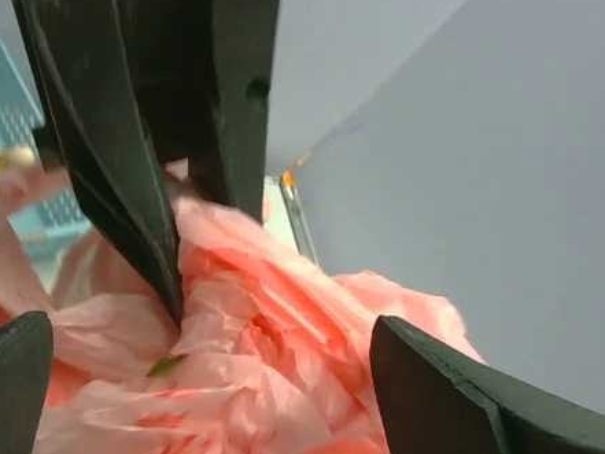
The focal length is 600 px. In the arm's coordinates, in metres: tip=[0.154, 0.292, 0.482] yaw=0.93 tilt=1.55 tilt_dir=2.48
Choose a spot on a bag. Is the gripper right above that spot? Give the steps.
Bag: pixel (262, 379)
Going straight down, the gripper lands at: (141, 382)
Error right in the picture ≈ 0.010 m
Error up in the picture ≈ -0.015 m
Picture right, in the arm's axes = (cos(yaw), sin(yaw)) = (cos(0.93), sin(0.93)) = (0.598, 0.802)
Picture up, in the arm's axes = (-sin(yaw), cos(yaw)) = (-0.802, 0.598)
Move = error right × picture right + error up × picture up = 0.010 × (0.598, 0.802) + (-0.015) × (-0.802, 0.598) = (0.018, -0.001) m
Goal = tip + move = (0.154, 0.292) + (0.018, -0.001) = (0.172, 0.291) m
Length of the move = √(0.018² + (-0.001)²) = 0.018 m
Lined up (within 0.02 m)? 0.018 < 0.02, so yes
